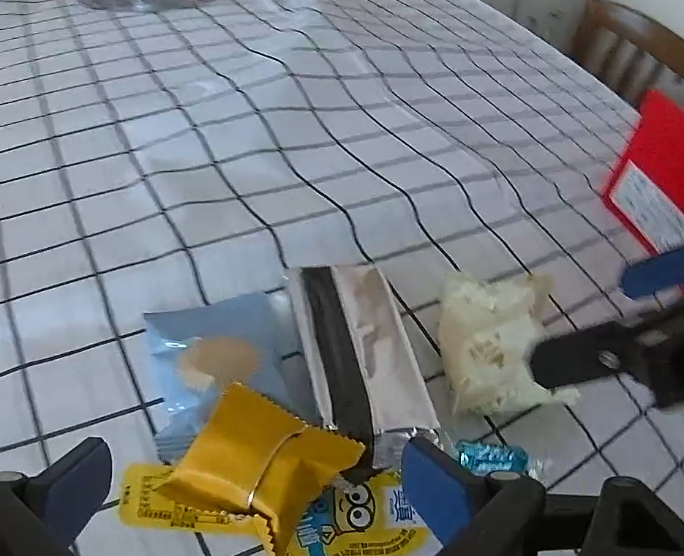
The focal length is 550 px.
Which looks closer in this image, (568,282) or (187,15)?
(568,282)

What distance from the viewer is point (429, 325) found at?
11.24 inches

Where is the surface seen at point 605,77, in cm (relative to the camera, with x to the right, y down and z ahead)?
(63.4, -47.3, 112.6)

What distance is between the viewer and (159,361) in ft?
0.756

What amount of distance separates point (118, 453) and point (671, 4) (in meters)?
1.317

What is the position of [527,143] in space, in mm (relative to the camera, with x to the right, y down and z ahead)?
(165, -118, 453)

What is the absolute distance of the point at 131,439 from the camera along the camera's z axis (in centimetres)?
20.9

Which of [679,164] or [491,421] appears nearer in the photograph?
[491,421]

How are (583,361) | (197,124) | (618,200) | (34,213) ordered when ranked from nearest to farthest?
(583,361), (34,213), (197,124), (618,200)

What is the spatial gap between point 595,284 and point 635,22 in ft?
3.299

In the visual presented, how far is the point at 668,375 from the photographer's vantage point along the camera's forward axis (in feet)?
0.394

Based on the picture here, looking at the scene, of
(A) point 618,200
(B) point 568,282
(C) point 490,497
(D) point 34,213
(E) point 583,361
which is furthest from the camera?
(A) point 618,200

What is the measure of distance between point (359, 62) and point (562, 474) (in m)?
0.378

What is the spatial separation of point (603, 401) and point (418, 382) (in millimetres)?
126

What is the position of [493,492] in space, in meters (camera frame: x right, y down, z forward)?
(0.030, 0.040, 0.097)

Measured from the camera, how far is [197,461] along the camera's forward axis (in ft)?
0.582

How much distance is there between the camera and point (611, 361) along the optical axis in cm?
15.9

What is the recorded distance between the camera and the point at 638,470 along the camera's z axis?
0.247 metres

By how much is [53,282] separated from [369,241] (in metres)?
0.176

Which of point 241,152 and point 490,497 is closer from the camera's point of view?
point 490,497

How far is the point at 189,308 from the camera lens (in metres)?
0.263

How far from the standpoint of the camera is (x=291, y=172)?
0.351 m

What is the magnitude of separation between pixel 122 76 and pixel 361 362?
336mm
